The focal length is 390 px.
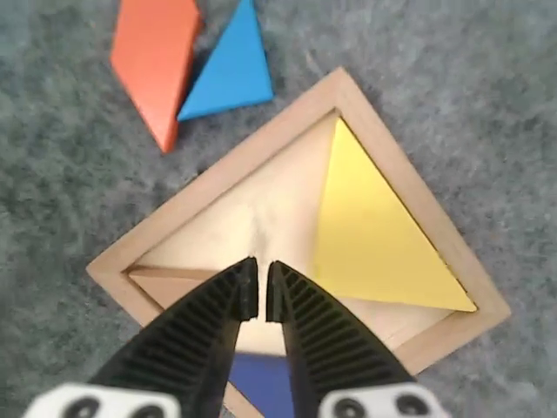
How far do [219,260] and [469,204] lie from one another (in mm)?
105

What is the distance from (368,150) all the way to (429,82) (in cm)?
3.5

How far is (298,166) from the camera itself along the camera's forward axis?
15.1 cm

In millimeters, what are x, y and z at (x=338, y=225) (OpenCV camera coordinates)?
(20, 6, 150)

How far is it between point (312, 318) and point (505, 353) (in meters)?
0.129

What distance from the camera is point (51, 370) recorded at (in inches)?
6.86

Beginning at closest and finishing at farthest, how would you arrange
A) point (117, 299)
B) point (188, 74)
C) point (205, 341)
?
point (205, 341) → point (188, 74) → point (117, 299)

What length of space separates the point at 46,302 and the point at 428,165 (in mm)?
167

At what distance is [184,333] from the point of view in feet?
0.304

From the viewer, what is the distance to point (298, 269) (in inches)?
6.42

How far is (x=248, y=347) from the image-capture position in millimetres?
172

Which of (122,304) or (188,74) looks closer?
(188,74)

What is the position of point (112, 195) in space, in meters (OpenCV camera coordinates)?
(-0.068, -0.005, 0.153)

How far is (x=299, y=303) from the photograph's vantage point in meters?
0.107

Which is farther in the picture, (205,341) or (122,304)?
(122,304)

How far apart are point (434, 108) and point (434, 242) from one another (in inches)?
2.03

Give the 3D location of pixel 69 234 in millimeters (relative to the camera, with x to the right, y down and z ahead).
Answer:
(-87, 10, 157)

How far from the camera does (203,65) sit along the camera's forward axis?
0.449ft

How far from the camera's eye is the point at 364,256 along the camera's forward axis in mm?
153

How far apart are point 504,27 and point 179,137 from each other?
0.126 meters

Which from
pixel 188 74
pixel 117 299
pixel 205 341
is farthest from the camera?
pixel 117 299

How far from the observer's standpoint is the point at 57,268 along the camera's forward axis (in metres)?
0.161
